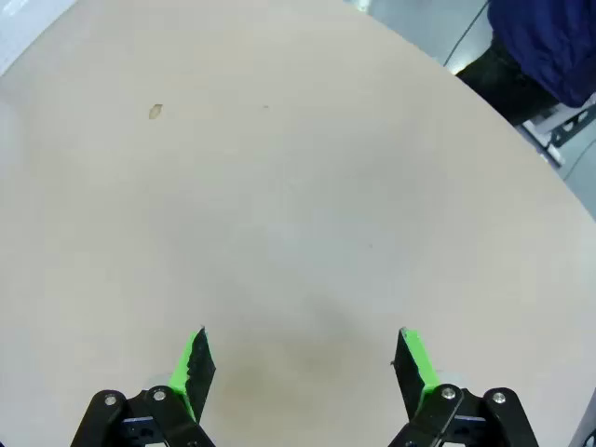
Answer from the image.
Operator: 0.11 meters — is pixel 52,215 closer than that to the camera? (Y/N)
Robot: N
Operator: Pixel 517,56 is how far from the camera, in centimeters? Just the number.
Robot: 47.7
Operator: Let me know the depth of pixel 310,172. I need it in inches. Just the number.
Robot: 10.7
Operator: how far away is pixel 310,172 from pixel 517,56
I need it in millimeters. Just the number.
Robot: 532
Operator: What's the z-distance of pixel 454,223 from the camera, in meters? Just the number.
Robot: 0.285
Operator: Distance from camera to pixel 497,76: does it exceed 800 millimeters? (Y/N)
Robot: N
